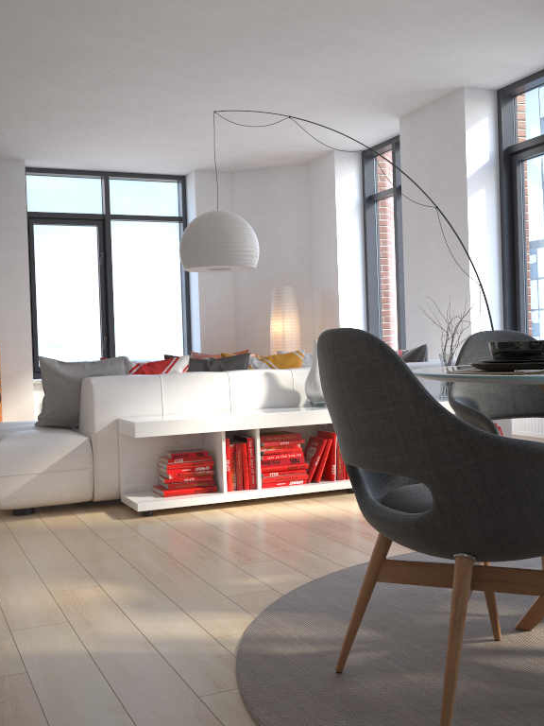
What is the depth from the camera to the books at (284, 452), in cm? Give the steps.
Edges: (260, 454), (302, 451)
True size parallel to the image plane: about 24.4 cm
Size in pixels = sqrt((302 - 260)^2 + (454 - 451)^2) = 42 px
Focal length: about 840 px
Distance from the camera = focal length * true size / size in pixels = 840 * 24.4 / 42 = 488.0 cm
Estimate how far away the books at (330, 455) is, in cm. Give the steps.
Edges: (326, 431), (330, 481)
True size parallel to the image plane: about 29.2 cm
Size in pixels = sqrt((330 - 326)^2 + (481 - 431)^2) = 50 px
Distance from the camera = focal length * true size / size in pixels = 840 * 29.2 / 50 = 490.6 cm
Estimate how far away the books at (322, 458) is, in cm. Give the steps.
Edges: (326, 432), (318, 482)
True size parallel to the image plane: about 29.7 cm
Size in pixels = sqrt((326 - 318)^2 + (482 - 432)^2) = 51 px
Distance from the camera = focal length * true size / size in pixels = 840 * 29.7 / 51 = 489.2 cm
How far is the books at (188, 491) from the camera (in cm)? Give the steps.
Edges: (153, 490), (216, 491)
True size parallel to the image plane: about 35.1 cm
Size in pixels = sqrt((216 - 153)^2 + (491 - 490)^2) = 63 px
Distance from the camera = focal length * true size / size in pixels = 840 * 35.1 / 63 = 468.0 cm
